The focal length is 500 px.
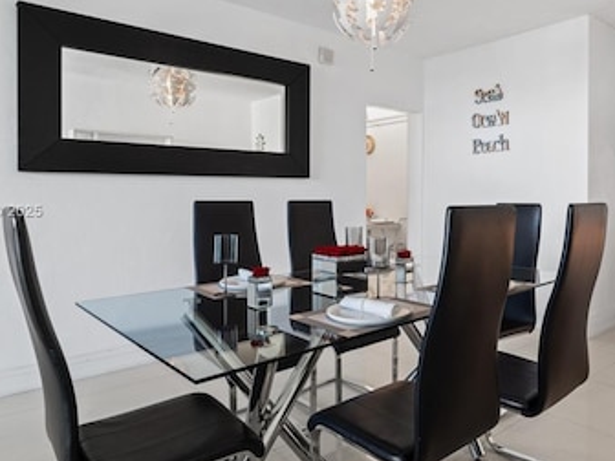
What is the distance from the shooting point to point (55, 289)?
3396 mm

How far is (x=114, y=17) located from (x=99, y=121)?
698 millimetres

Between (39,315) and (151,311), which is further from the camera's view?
(151,311)

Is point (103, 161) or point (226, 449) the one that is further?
point (103, 161)

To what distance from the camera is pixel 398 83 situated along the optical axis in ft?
16.4

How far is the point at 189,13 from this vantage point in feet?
12.5

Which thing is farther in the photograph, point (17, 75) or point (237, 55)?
point (237, 55)

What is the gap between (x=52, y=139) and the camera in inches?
131

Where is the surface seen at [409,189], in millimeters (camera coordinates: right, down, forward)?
(1161, -463, 5465)

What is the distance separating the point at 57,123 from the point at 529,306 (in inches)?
118

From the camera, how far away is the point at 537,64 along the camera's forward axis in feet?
13.4

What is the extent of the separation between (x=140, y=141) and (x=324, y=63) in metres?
1.77

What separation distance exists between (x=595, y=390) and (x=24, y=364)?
340 cm

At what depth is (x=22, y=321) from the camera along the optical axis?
3.38 m

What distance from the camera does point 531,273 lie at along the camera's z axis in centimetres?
251

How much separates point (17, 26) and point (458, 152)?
3.60 metres

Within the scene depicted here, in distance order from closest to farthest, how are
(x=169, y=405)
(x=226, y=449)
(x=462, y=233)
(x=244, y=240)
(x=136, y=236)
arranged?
(x=462, y=233)
(x=226, y=449)
(x=169, y=405)
(x=244, y=240)
(x=136, y=236)

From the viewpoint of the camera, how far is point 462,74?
480cm

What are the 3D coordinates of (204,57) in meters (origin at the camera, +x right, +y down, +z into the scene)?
(-0.72, -1.28, 3.83)

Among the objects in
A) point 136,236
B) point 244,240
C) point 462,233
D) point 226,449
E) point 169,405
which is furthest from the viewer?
point 136,236

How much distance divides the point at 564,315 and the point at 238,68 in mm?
3142

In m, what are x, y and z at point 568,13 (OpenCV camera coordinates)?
(2.10, -1.75, 3.68)

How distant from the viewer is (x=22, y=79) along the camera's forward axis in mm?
3233
